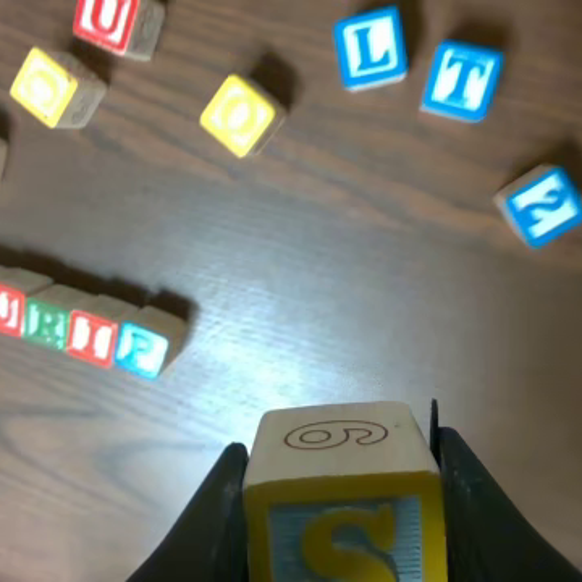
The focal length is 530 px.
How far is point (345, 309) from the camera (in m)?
0.320
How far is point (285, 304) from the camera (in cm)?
32.5
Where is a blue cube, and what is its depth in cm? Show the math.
Position in the image: (369, 33)
Opposite edges: (339, 55), (403, 43)
Apparent size = sqrt((403 - 339)^2 + (55 - 43)^2) = 65 px
Physical size: about 3.0 cm
Distance from the camera = focal length * physical size / apparent size = 530 * 3.0 / 65 = 24.5 cm
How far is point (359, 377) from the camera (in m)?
0.332
